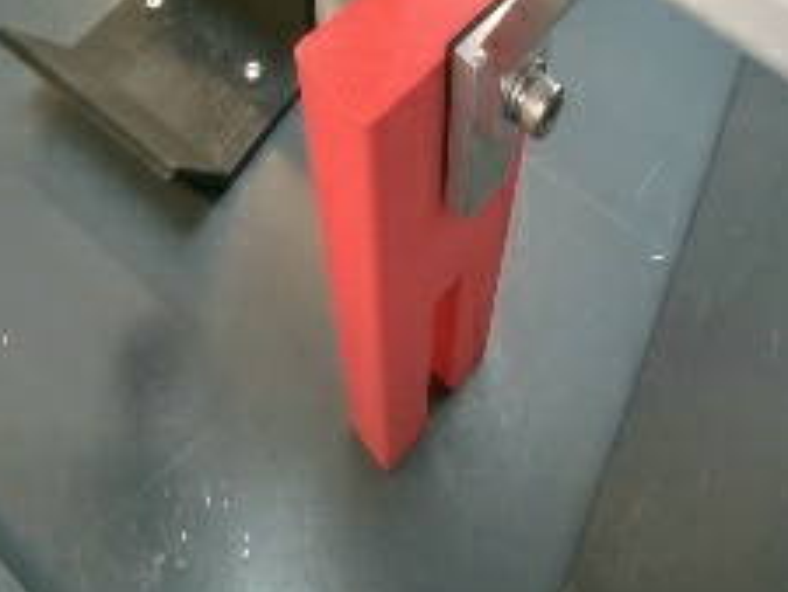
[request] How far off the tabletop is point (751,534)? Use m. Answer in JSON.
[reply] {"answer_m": 0.052}
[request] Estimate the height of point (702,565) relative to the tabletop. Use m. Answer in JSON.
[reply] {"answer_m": 0.043}
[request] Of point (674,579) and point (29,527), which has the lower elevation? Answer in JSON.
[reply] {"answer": "point (29,527)"}
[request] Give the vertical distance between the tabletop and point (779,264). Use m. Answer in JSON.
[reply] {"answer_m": 0.043}
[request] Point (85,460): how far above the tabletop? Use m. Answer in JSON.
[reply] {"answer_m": 0.000}
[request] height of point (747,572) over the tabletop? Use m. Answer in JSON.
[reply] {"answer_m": 0.053}
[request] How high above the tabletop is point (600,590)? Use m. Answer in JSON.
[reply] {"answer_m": 0.019}
